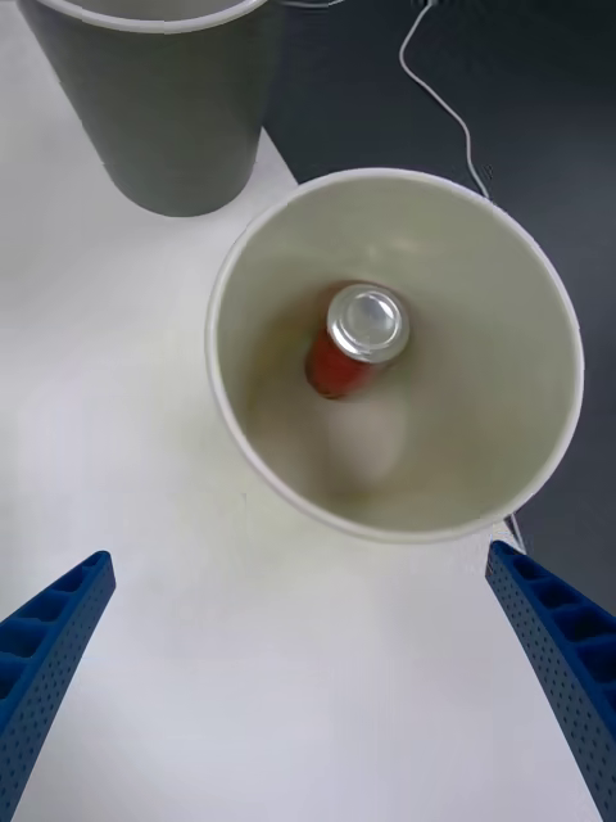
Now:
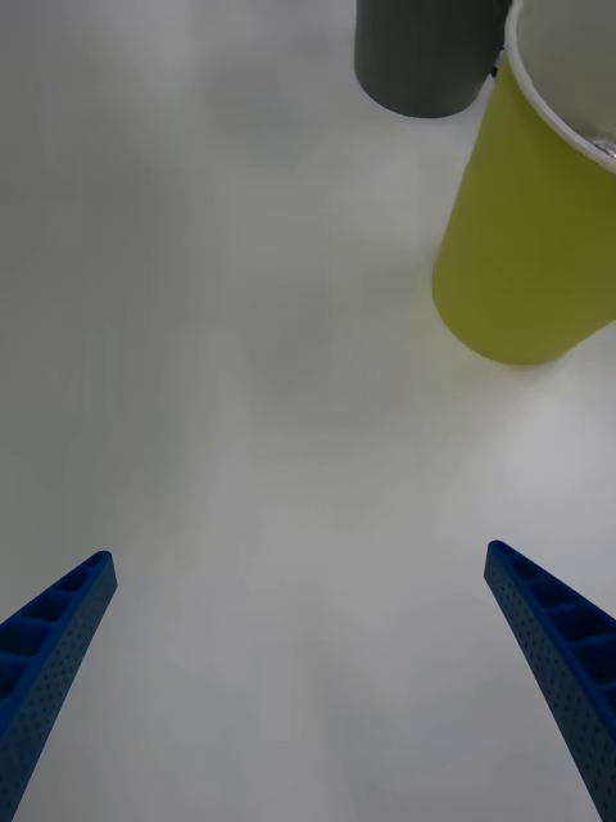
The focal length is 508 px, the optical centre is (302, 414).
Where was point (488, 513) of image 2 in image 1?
[341, 674]
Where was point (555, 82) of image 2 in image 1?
[299, 272]
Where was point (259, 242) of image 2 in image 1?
[50, 449]
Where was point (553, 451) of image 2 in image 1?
[391, 589]
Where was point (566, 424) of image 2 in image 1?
[399, 556]
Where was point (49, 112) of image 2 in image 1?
out of view
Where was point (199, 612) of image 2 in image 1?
out of view
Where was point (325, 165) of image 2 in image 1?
[99, 318]
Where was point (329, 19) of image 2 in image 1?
[57, 94]
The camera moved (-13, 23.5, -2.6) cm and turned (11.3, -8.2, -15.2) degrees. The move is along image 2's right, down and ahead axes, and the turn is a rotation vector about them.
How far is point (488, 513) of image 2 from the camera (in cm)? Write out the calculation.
Same point in image 1: (341, 674)
Lens distortion: small
With the camera's turn undone = (341, 674) rotated by (-11.3, 8.2, 15.2) degrees = (330, 832)
Disparity in y = 832 - 513 = 319 px
Pixels from centre = 832 - 414 = 418 px
Depth = (focal length · move down - pixels from centre · move ahead) / disparity = (508 · 23.5 - 418 · (-2.6)) / 319 = (11938 - (-1086.8)) / 319 = 13024.8 / 319 = 40.8 cm
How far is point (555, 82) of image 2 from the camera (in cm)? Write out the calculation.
Same point in image 1: (299, 272)
Lens distortion: too large to triangulate
Estimated depth ≈ 38.3 cm
